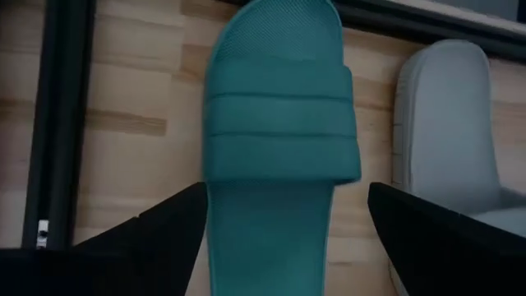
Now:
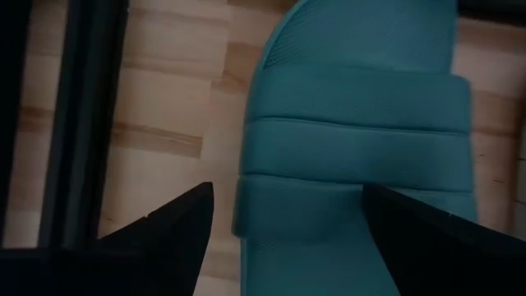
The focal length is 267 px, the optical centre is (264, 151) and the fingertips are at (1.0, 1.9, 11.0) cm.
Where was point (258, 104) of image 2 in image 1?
[214, 87]
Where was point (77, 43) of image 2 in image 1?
[56, 43]
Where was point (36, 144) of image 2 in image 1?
[12, 133]
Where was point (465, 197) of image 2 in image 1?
[351, 143]
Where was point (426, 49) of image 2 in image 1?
[325, 50]
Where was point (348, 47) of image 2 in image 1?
[273, 48]
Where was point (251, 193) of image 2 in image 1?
[213, 150]
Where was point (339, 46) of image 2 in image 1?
[267, 48]
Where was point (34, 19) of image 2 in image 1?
[6, 21]
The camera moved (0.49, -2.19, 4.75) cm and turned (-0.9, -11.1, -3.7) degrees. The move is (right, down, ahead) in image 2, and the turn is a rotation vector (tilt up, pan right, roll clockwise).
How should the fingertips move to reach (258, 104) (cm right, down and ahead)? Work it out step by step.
Same point in image 1: (214, 87)
Lens distortion: small
With the camera's turn undone = (214, 87) rotated by (0.9, 11.1, 3.7) degrees = (270, 82)
Disparity in y = 82 - 104 = -22 px
Pixels from centre = 82 - 151 = -69 px
Depth = (focal length · move down - pixels from centre · move ahead) / disparity = (267 · (-2.19) - (-69) · 4.75) / (-22) = (-584.73 - (-327.75)) / (-22) = -256.98 / (-22) = 11.7 cm
Right of the camera = (x - centre x) · depth / focal length = (258 - 264) · 11.7 / 267 = -0.3 cm
Down from the camera = (y - centre y) · depth / focal length = (104 - 151) · 11.7 / 267 = -2.1 cm
Offset = (right, down, depth) - fingertips = (-0.3, -2.1, 11.7) - (1.0, 1.9, 11.0) = (-1.3, -4.0, 0.7) cm
Is that point where the fingertips would close? no
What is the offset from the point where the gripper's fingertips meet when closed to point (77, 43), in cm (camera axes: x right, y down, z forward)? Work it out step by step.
Same point in image 1: (56, 43)
Lens distortion: small
With the camera's turn undone = (56, 43) rotated by (0.9, 11.1, 3.7) degrees = (134, 41)
Disparity in x = 134 - 77 = 57 px
Pixels from centre = 134 - 264 = -130 px
Depth = (focal length · move right - pixels from centre · move ahead) / disparity = (267 · 0.49 - (-130) · 4.75) / 57 = (130.83 - (-617.5)) / 57 = 748.33 / 57 = 13.1 cm
Right of the camera = (x - centre x) · depth / focal length = (77 - 264) · 13.1 / 267 = -9.2 cm
Down from the camera = (y - centre y) · depth / focal length = (43 - 151) · 13.1 / 267 = -5.3 cm
Offset = (right, down, depth) - fingertips = (-9.2, -5.3, 13.1) - (1.0, 1.9, 11.0) = (-10.2, -7.2, 2.1) cm
Is that point where the fingertips would close? no
